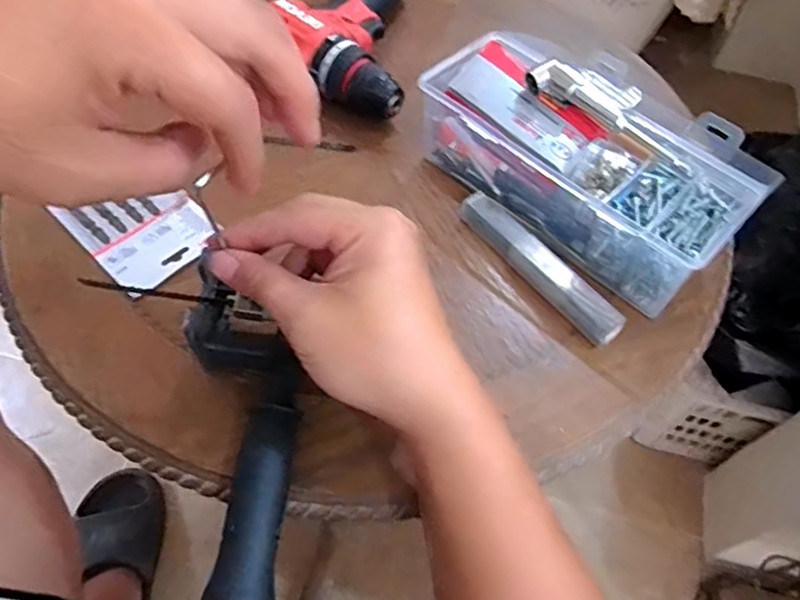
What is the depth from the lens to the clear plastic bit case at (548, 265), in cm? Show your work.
Edges: (464, 199), (616, 337)
Actual size parallel to the image plane ≈ 14.9 cm
Size in pixels = √((616 - 464)² + (337 - 199)²) = 205 px
Focal length ≈ 600 px
Depth = focal length · actual size / size in pixels = 600 · 14.9 / 205 = 43.6 cm
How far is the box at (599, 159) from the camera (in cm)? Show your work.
Edges: (442, 60), (717, 256)
Actual size parallel to the image plane ≈ 25.2 cm
Size in pixels = √((717 - 442)² + (256 - 60)²) = 338 px
Depth = focal length · actual size / size in pixels = 600 · 25.2 / 338 = 44.7 cm
